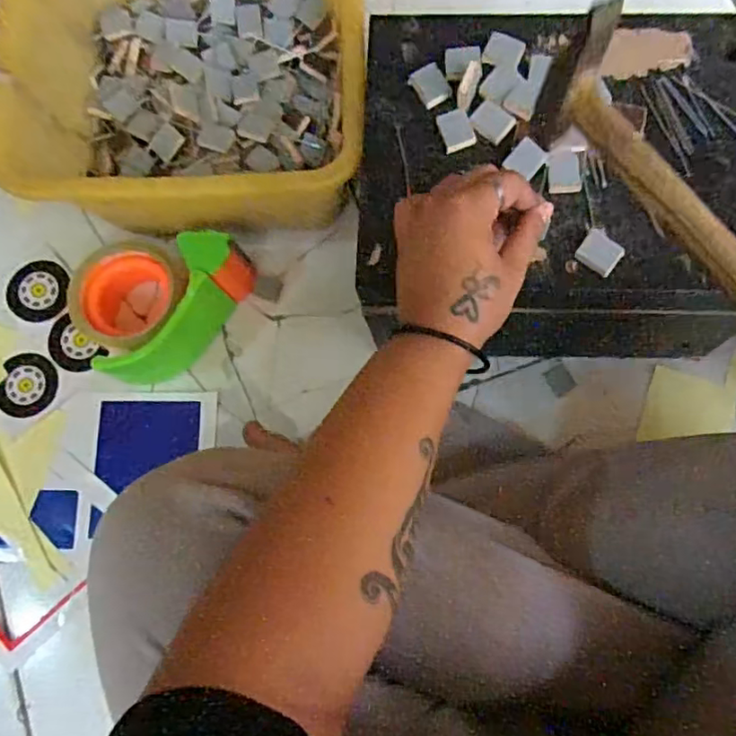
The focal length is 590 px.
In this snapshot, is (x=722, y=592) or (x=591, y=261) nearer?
(x=722, y=592)

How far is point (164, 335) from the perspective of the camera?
0.511 meters

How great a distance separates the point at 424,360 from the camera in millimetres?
310

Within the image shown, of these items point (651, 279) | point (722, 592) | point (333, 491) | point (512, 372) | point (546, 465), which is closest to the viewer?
point (333, 491)

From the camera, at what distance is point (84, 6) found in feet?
1.930

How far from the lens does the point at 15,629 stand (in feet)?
1.624

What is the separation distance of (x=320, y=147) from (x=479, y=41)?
0.147 m

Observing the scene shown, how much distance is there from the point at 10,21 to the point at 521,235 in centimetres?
43.5

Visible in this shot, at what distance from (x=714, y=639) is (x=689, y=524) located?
6.7 cm

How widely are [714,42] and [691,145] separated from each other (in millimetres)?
81

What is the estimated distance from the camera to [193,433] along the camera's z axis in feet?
1.731

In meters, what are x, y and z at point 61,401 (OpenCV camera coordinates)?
(-0.264, 0.036, 0.548)

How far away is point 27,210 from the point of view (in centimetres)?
62.9

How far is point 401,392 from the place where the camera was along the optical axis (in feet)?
1.002

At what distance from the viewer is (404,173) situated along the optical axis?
16.35 inches

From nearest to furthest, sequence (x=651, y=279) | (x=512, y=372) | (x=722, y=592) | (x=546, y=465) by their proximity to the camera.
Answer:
(x=722, y=592)
(x=651, y=279)
(x=546, y=465)
(x=512, y=372)

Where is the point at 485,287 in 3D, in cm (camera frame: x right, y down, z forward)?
(6.4, -4.0, 31.5)

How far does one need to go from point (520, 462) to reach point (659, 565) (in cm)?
11.5

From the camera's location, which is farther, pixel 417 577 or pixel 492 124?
pixel 492 124

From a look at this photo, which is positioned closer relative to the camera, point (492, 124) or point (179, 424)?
point (492, 124)

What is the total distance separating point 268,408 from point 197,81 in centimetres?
27.5

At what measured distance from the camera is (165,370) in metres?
0.536

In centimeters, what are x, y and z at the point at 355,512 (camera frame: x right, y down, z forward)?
(-0.4, 7.0, 27.4)
